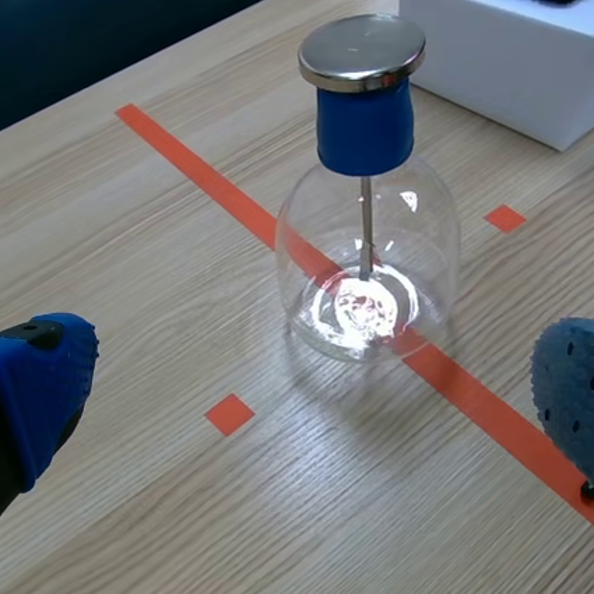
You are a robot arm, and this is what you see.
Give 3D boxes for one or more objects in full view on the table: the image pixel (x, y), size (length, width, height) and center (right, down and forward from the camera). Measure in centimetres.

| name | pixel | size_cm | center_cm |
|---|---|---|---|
| clear glass jar | [408, 297] | [8.4, 4.9, 10.2] | [3.4, -0.8, 27.3] |

